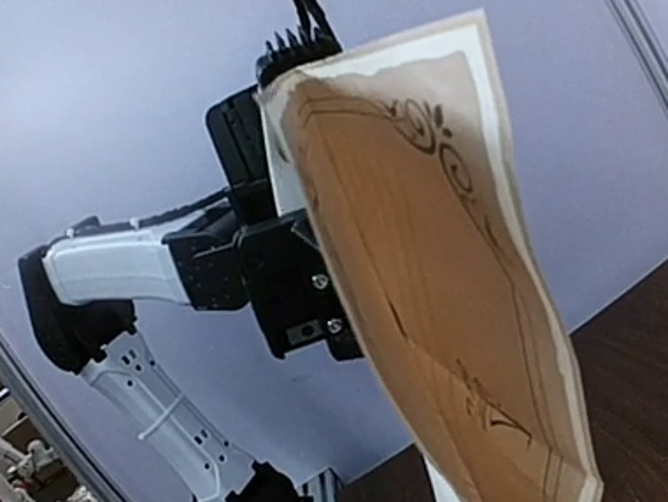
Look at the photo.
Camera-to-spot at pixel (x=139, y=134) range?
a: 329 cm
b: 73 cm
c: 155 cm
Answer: b: 73 cm
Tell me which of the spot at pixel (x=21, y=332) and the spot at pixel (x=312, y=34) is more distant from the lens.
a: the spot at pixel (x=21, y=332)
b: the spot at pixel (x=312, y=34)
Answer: a: the spot at pixel (x=21, y=332)
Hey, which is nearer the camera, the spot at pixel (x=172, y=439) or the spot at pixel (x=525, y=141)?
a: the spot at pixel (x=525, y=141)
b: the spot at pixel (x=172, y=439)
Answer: b: the spot at pixel (x=172, y=439)
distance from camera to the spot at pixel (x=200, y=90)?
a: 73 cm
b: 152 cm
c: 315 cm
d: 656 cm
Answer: a: 73 cm
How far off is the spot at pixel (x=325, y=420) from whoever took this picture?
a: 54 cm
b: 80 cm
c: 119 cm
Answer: b: 80 cm
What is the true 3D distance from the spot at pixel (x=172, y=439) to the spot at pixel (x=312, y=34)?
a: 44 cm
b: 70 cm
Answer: a: 44 cm
